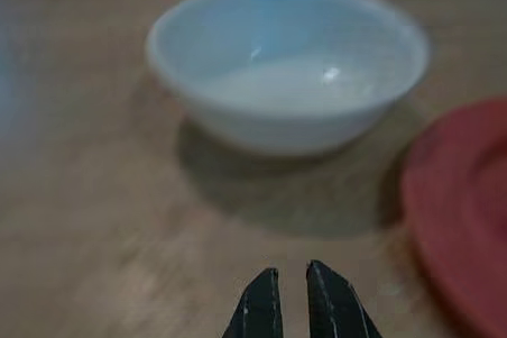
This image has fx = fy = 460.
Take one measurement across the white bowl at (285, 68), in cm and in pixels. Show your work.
Actual size ≈ 14.1 cm
Opposite edges: (153, 68), (425, 68)
Apparent size = 425 - 153 = 272 px
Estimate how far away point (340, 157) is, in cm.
25.7
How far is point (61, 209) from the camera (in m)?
0.228
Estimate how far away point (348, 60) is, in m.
0.289
